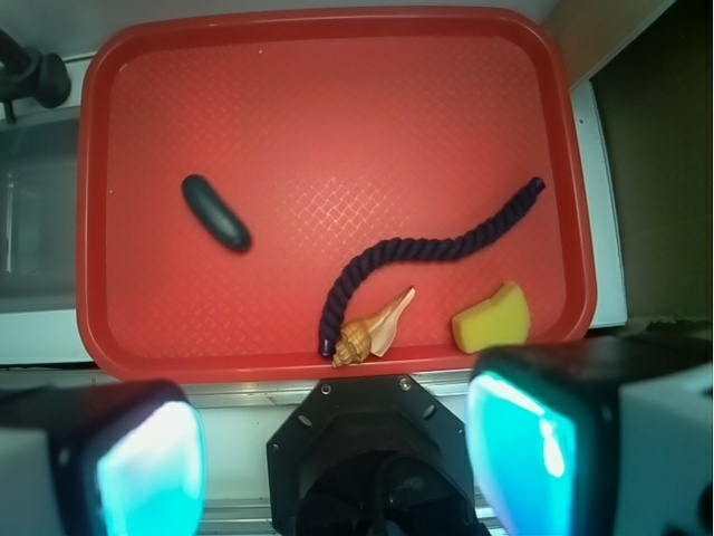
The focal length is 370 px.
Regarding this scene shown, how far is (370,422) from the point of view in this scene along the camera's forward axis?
245 mm

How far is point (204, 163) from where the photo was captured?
30.1cm

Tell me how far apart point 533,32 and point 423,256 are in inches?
8.88

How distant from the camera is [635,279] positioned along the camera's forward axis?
0.964ft

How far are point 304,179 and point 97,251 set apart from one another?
0.580ft

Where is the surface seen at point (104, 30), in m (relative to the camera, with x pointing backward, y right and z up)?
(-0.300, -0.208, 0.215)

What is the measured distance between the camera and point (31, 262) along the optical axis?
29.7cm

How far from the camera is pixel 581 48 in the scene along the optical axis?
0.28m

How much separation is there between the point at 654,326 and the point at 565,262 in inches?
3.47

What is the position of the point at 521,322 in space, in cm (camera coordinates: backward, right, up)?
(-26.6, 13.4, -3.6)

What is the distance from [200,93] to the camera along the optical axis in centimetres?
30.7

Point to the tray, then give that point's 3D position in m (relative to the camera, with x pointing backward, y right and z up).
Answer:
[95, 200], at (-0.290, -0.199, 0.059)

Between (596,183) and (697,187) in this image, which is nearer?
(697,187)

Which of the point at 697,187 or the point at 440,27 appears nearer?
the point at 697,187

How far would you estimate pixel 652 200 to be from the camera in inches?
10.77

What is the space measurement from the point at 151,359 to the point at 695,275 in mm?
414

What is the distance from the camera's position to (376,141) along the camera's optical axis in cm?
30.5

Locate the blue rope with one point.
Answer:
(420, 250)
